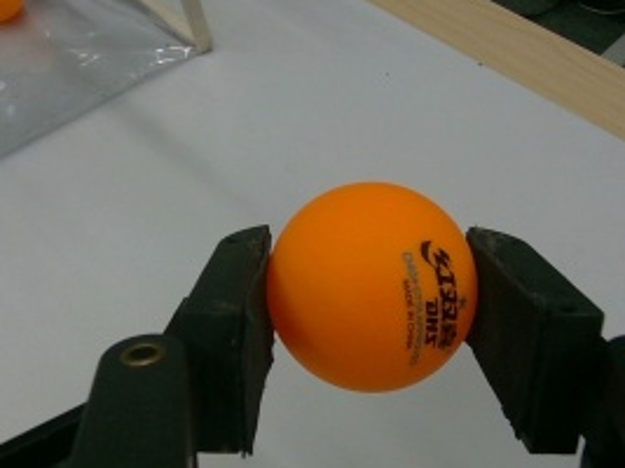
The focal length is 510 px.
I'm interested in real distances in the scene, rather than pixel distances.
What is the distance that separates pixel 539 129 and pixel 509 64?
0.085 m

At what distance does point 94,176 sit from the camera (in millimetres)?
254

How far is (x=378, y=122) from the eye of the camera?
0.280 metres

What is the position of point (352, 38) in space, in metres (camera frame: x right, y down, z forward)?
(0.025, -0.123, 0.321)

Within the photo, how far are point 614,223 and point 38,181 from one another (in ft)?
0.928

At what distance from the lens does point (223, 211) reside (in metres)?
0.244

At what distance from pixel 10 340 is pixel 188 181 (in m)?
0.103

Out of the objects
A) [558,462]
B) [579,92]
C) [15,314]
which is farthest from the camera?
[579,92]

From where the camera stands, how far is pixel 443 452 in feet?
0.608

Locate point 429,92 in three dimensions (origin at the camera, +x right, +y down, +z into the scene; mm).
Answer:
(68, -82, 294)

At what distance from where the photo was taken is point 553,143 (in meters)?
0.273

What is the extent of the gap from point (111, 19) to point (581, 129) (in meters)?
0.292

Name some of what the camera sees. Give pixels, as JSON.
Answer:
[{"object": "glossy orange ball", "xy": [371, 286]}]

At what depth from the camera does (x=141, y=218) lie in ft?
0.788

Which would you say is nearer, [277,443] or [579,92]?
[277,443]

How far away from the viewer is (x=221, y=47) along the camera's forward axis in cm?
31.1

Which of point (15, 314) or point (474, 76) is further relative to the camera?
point (474, 76)

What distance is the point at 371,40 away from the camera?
0.319 metres
